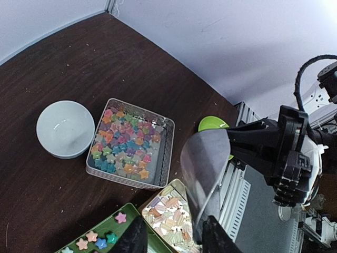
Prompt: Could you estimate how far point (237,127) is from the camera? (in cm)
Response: Close to 21.3 centimeters.

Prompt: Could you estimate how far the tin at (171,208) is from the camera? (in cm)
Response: Close to 38.1 centimeters.

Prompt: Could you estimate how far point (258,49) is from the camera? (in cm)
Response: Close to 53.7 centimeters.

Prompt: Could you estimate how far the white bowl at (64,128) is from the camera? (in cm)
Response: Close to 33.5 centimeters.

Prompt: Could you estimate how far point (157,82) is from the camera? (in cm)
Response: Close to 54.3 centimeters.

